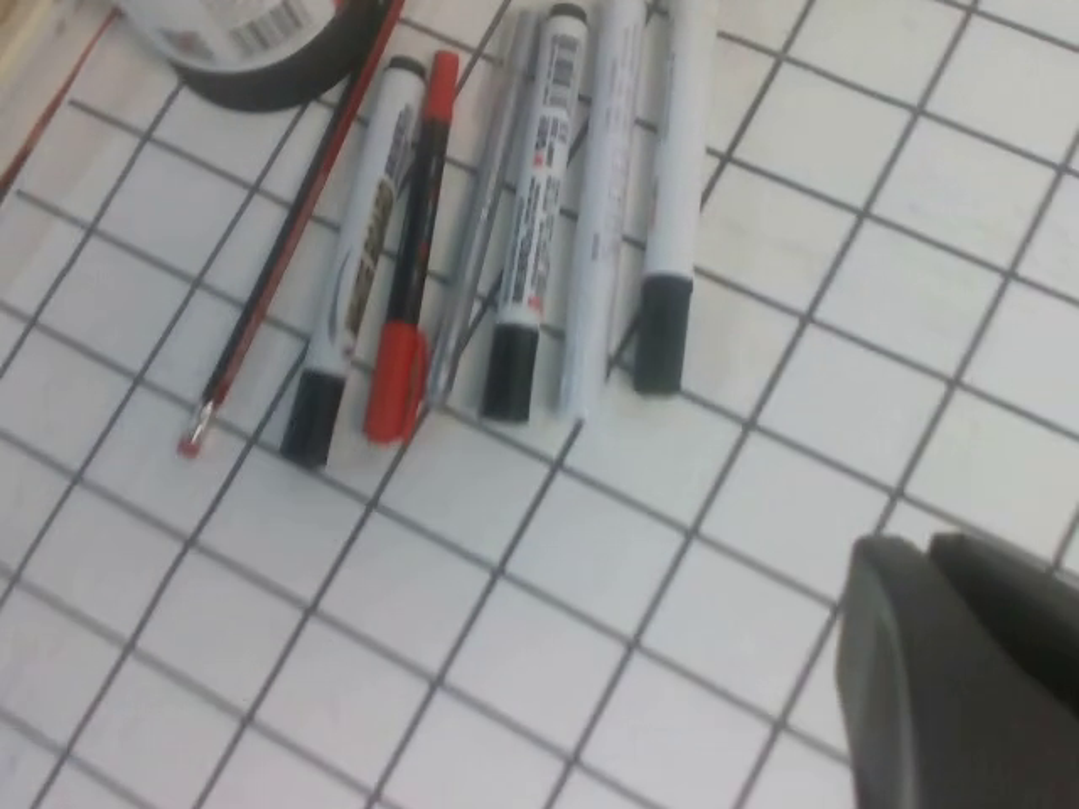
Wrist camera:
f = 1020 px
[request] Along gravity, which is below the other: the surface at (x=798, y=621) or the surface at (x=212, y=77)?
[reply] The surface at (x=798, y=621) is lower.
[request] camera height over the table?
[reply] The camera is at 12.8in.
